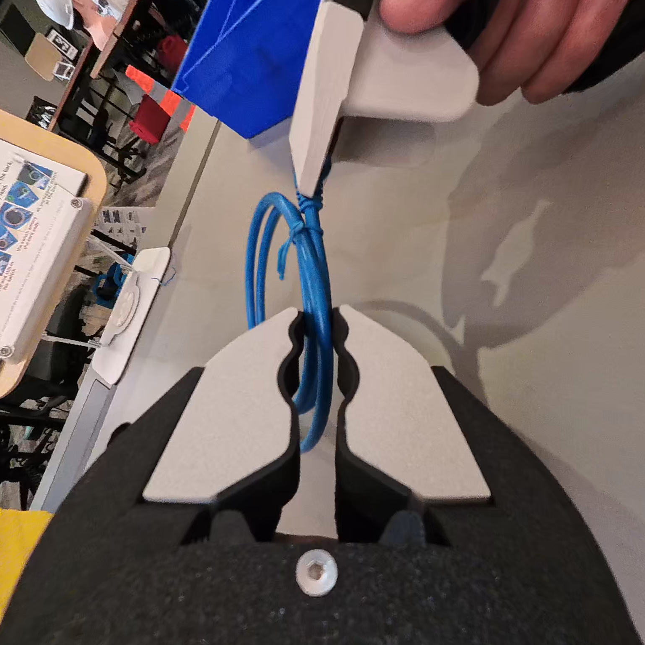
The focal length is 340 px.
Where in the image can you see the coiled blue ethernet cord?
(314, 282)

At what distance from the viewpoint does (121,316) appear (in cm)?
54.5

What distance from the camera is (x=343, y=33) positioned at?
11.1 centimetres

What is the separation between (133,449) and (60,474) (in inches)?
24.60

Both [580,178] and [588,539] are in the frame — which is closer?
[588,539]

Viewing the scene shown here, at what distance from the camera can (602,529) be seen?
0.404 feet

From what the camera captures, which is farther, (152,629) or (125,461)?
(125,461)

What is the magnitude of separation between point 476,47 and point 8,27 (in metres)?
4.711

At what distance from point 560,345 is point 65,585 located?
0.182 m

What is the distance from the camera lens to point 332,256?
27.7 cm

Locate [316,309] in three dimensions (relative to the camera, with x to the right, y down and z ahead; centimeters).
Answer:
(-0.2, -0.4, 12.8)

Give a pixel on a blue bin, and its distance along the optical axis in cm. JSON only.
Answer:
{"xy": [250, 54], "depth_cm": 34.2}

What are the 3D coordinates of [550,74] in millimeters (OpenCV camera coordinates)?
(94, -102, 146)

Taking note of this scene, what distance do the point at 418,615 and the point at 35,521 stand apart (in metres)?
0.442

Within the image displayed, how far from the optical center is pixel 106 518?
5.8 centimetres

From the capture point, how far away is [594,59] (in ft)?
0.481

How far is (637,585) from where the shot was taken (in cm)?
11.3

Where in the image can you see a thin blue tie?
[294,238]

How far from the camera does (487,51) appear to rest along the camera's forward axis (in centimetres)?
14.0

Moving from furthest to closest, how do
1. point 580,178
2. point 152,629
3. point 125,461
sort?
point 580,178 → point 125,461 → point 152,629
